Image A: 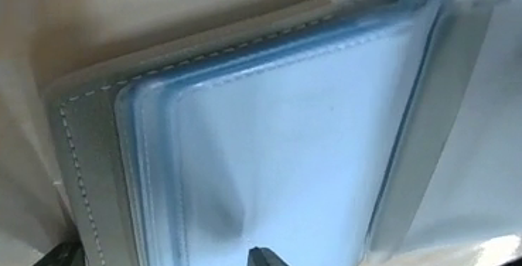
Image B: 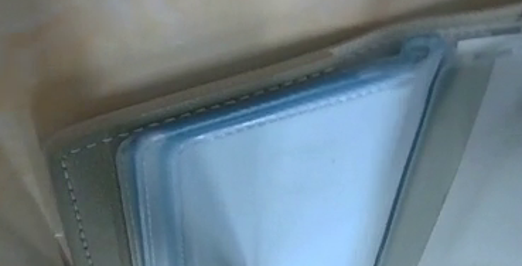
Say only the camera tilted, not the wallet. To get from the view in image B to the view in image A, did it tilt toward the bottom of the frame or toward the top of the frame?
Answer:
toward the bottom of the frame
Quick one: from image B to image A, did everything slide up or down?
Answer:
up
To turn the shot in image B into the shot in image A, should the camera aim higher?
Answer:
no
